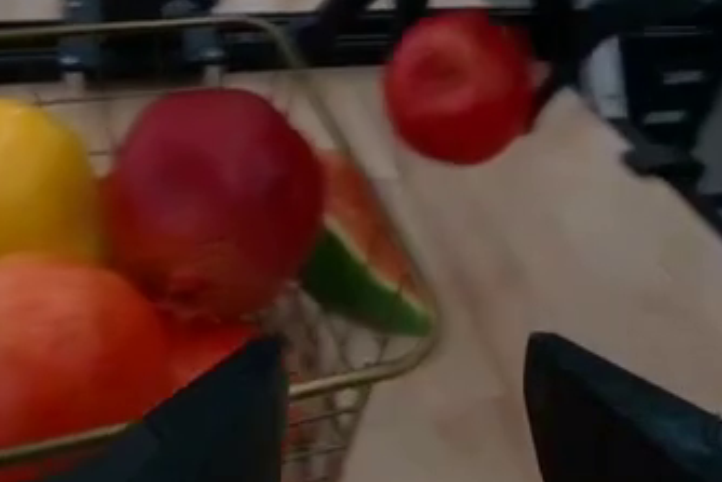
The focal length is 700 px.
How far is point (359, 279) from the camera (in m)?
0.373
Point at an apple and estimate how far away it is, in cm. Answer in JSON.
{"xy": [459, 83], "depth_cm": 35.2}
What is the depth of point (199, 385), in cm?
8.4
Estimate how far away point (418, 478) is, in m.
0.312
